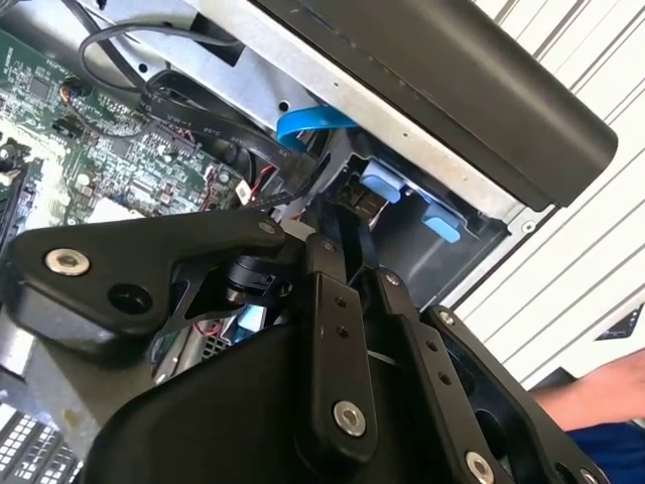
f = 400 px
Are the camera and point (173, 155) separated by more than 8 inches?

Yes

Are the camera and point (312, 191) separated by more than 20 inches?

No

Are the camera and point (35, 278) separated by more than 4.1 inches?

No

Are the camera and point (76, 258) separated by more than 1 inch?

Yes

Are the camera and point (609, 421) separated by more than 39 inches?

No

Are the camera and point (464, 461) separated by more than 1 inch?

Yes

